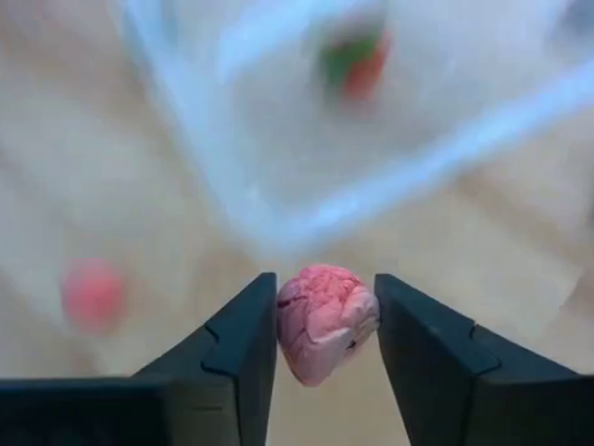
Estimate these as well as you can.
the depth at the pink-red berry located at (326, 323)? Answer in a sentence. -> Along the camera's viewing axis, the pink-red berry located at (326, 323) is 3.6 in out.
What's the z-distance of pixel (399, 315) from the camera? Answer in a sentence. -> Relative to the camera, pixel (399, 315) sits at a depth of 3.5 in.
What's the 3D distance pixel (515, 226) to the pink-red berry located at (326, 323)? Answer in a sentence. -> distance from pixel (515, 226) to the pink-red berry located at (326, 323) is roughly 6.0 in
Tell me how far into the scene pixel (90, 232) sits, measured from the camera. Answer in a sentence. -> Pixel (90, 232) lies at roughly 8.5 in from the camera.
